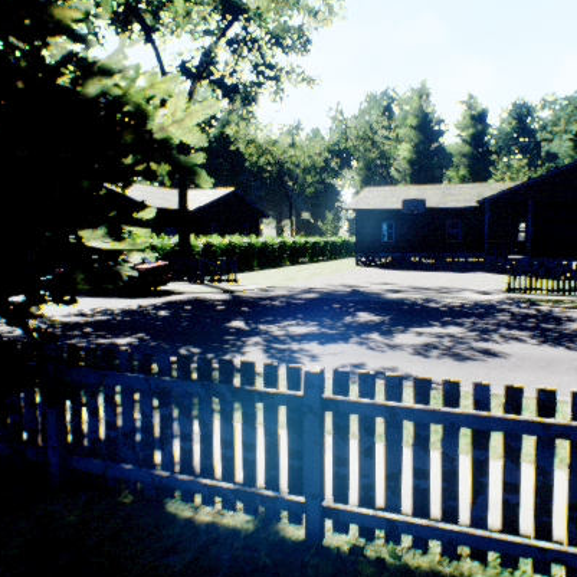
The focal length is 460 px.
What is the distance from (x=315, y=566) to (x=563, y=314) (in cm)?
1214

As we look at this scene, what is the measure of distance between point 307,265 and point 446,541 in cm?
3561

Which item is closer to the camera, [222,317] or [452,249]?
[222,317]

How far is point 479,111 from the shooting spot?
6398 cm

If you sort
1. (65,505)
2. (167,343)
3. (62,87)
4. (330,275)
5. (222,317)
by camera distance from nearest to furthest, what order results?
(65,505) → (62,87) → (167,343) → (222,317) → (330,275)

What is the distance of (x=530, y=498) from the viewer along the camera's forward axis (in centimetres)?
362

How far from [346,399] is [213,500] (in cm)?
150

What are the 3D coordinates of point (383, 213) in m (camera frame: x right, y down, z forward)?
(7.46, -5.83, 34.97)

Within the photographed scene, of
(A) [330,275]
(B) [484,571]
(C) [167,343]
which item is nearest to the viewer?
(B) [484,571]

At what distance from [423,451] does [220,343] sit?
7498 millimetres

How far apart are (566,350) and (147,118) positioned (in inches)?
332

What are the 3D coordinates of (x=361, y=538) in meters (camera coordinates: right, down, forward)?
(0.55, 1.83, 3.40)

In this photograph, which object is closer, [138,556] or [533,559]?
[533,559]

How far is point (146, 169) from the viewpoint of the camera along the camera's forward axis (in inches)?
185

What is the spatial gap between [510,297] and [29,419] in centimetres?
1517

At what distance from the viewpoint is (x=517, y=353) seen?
8472 millimetres

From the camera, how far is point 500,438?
15.5ft

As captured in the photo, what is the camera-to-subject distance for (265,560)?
320cm

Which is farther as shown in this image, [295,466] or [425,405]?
[295,466]

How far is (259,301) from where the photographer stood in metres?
16.6

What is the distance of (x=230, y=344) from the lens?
10055 mm

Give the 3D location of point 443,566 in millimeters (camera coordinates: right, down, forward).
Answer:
(1070, 1895, 3097)

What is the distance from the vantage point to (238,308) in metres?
15.0
